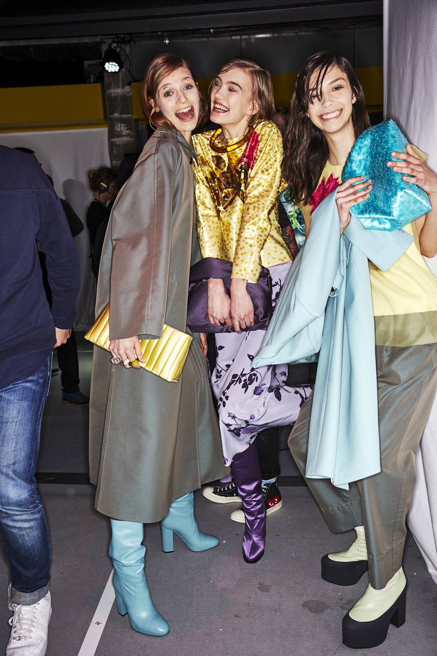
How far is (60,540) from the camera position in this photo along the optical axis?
2.30m

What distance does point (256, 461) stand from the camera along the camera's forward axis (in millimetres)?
2094

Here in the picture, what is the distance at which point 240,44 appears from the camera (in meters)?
7.00

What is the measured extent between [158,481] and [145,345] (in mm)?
424

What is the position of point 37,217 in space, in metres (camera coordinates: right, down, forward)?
(-0.54, -0.33, 1.59)

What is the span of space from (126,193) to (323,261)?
0.61 metres

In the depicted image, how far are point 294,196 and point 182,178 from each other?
40cm

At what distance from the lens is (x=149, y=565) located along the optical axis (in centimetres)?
211

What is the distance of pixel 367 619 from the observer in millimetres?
1634

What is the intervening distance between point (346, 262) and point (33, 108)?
651 centimetres

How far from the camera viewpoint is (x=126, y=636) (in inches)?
68.1

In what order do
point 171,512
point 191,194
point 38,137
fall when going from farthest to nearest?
point 38,137 → point 171,512 → point 191,194

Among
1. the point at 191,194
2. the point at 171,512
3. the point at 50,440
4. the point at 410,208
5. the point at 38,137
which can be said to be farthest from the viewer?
the point at 38,137

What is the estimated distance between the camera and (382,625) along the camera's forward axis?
1.65 m

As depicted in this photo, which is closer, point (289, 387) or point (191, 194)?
point (191, 194)

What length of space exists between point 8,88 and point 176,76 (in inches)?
243

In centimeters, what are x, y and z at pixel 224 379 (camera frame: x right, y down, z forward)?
(2, 19, 203)

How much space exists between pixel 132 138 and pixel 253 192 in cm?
613

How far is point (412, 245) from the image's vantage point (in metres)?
1.54

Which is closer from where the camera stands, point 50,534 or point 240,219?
point 240,219

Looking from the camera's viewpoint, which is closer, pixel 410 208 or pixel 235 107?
pixel 410 208

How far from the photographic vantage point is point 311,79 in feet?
5.31

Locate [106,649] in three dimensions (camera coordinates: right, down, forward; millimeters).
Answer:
(-349, 999, 1671)
